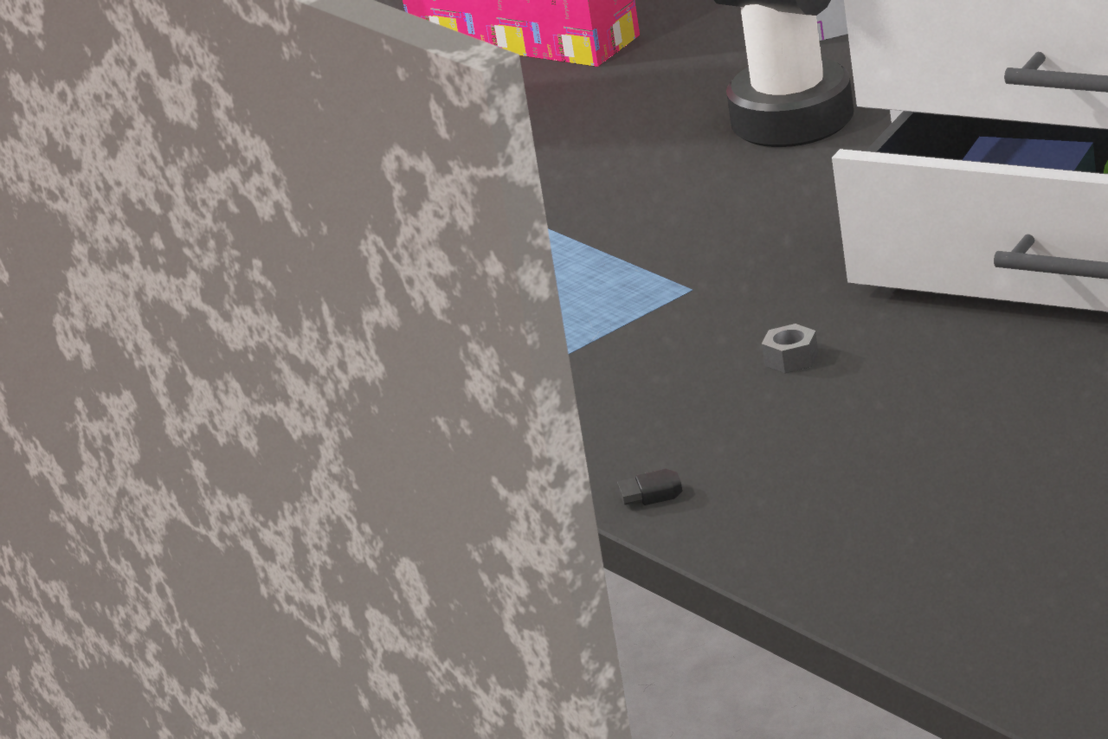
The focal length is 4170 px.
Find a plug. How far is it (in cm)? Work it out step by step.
Pixel: (650, 487)
Endpoints: (620, 494), (680, 481)
Span in pixels = sqrt((680 - 620)**2 + (494 - 481)**2) = 61 px
Real span ~ 3.8 cm
Depth = focal length * real span / span in pixels = 4170 * 3.8 / 61 = 259.8 cm
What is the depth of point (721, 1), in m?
3.020
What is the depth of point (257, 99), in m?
1.909
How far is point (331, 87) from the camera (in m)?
1.852
